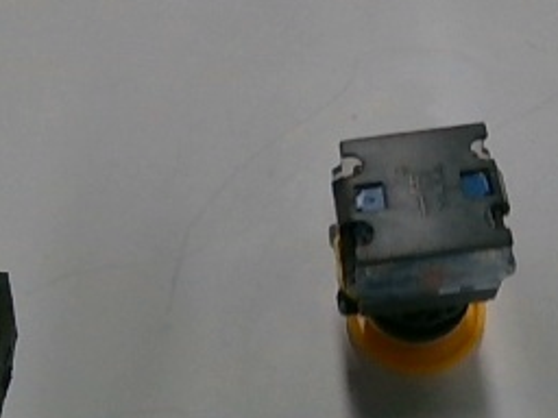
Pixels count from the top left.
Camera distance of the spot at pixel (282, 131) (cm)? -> ~30.3 centimeters
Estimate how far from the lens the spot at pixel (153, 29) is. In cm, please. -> ~33.4 centimeters
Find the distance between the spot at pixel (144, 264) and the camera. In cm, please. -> ~28.7 centimeters
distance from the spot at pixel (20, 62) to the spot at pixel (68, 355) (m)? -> ~0.124 meters
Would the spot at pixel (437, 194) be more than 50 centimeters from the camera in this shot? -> no
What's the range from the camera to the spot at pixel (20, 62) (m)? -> ~0.335 meters
